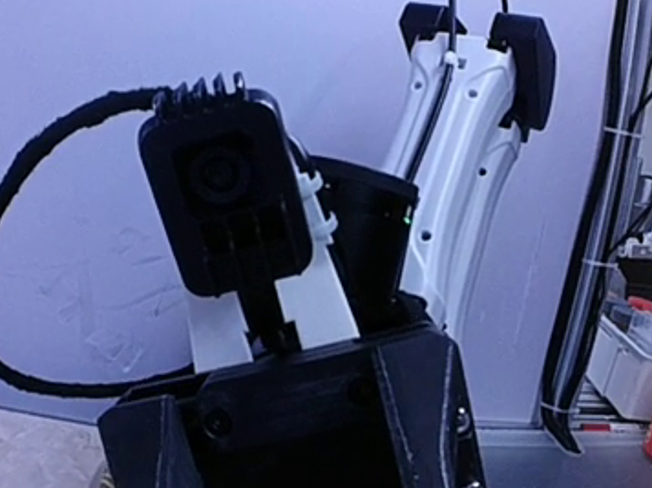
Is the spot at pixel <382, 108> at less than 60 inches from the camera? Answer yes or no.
yes
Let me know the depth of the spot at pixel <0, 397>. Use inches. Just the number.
25.5
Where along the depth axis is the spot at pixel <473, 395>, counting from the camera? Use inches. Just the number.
28.0
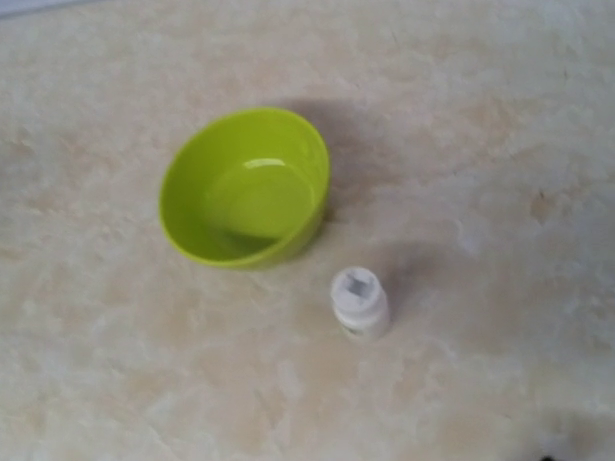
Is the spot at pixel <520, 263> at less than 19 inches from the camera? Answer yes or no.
yes
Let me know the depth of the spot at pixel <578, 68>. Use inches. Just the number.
13.4
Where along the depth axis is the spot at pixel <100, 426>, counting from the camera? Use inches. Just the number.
12.4
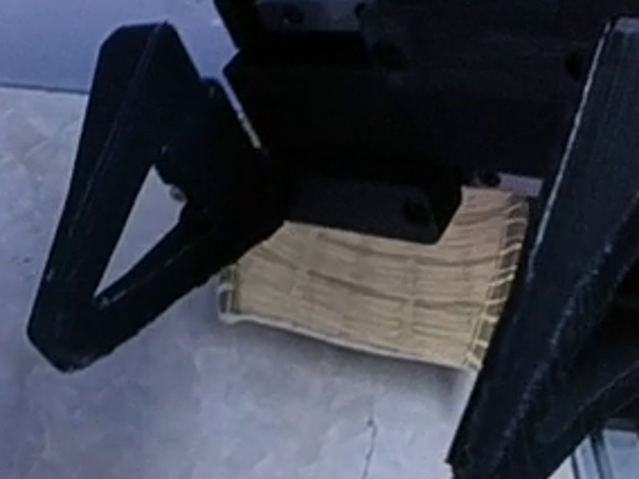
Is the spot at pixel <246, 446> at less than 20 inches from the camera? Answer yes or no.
yes
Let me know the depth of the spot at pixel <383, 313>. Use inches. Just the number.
14.4
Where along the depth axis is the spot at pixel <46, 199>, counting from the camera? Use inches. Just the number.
16.4
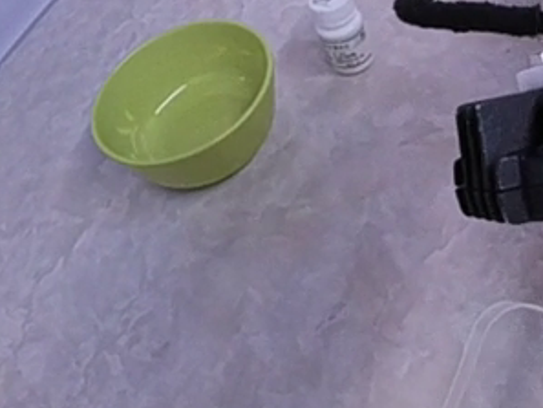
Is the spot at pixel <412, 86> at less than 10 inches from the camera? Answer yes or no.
no
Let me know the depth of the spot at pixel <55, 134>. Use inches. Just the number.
18.0
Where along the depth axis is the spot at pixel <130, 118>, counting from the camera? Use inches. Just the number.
15.4
